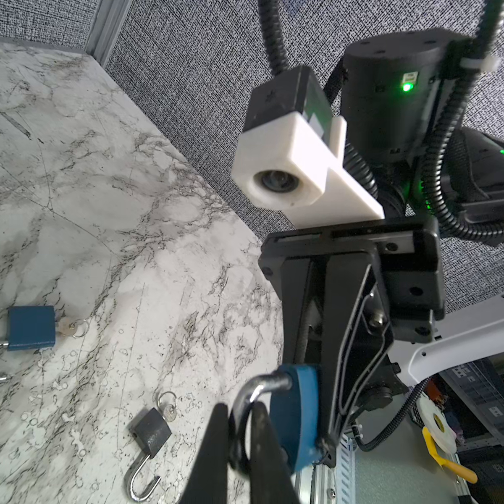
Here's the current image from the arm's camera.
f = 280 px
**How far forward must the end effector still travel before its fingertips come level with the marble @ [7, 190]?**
~26.2 cm

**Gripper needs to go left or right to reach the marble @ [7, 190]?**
left

